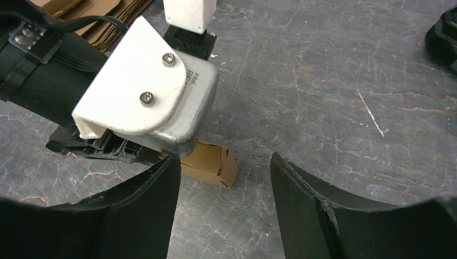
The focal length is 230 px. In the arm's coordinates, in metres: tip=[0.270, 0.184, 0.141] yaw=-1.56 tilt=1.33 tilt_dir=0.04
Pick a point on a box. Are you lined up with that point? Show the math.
Box: pixel (208, 165)
Spot straight below the gripper: (224, 156)
Offset right in the image: about -0.020 m
Offset up in the image: about 0.009 m, ignoring height (the point only appears below the landing spot because of the viewpoint)
Image right, in the arm's axes = (cos(yaw), sin(yaw)) = (cos(-1.56), sin(-1.56)) = (0.011, -1.000)
Image up, in the arm's axes = (-sin(yaw), cos(yaw)) = (1.000, 0.011)
Move = offset right * image right + offset up * image up = -0.020 * (0.011, -1.000) + 0.009 * (1.000, 0.011) = (0.009, 0.020) m
Goal = tip + move = (0.270, 0.184) + (0.009, 0.020) = (0.279, 0.204) m
Length of the move = sqrt(0.009^2 + 0.020^2) = 0.022 m
Lined up (within 0.02 m)? 0.022 >= 0.02, so no
